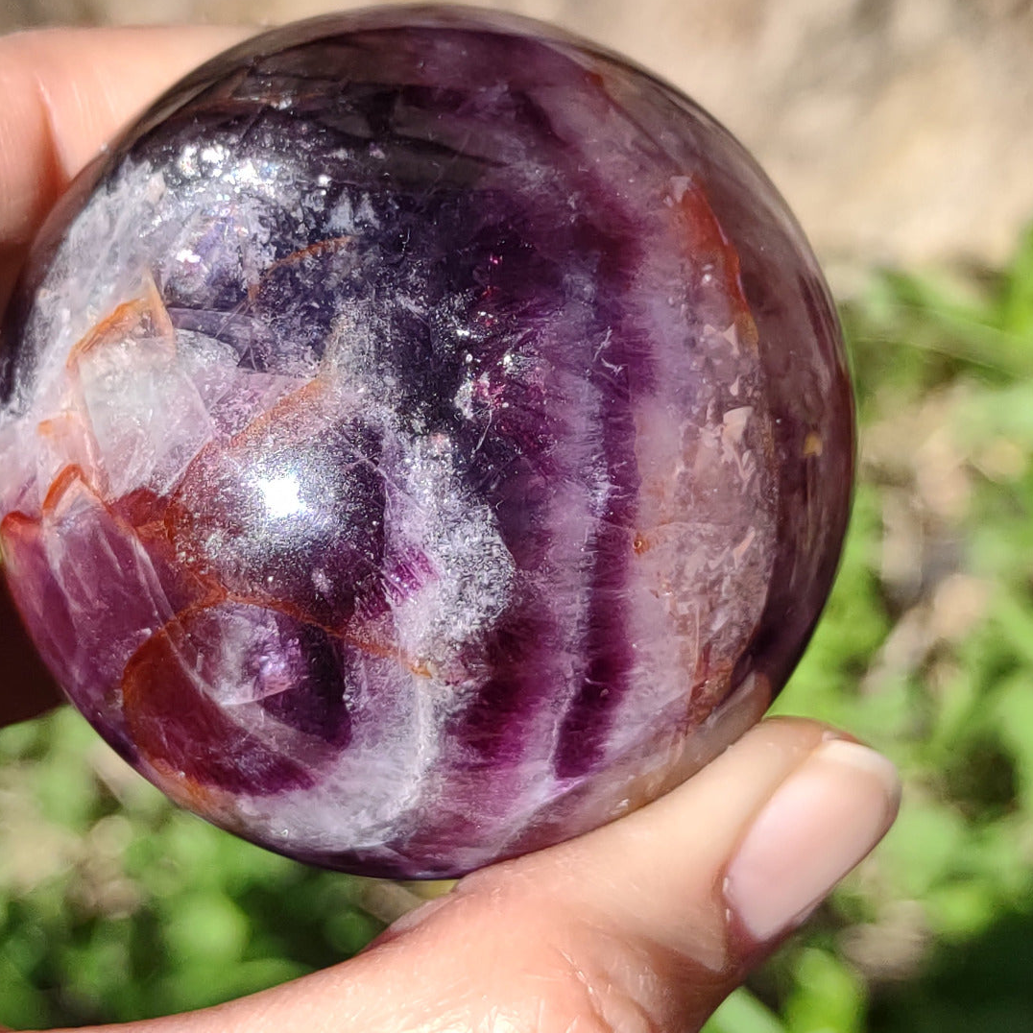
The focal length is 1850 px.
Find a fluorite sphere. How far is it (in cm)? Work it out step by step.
Pixel: (419, 436)
Endpoints: (73, 699), (764, 180)
Size in pixels = √((764 - 73)² + (699 - 180)²) = 864 px
Actual size ≈ 5.8 cm
Distance = focal length · actual size / size in pixels = 1850 · 5.8 / 864 = 12.4 cm
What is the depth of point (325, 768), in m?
0.126
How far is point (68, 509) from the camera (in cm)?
12.6
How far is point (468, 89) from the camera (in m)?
0.129
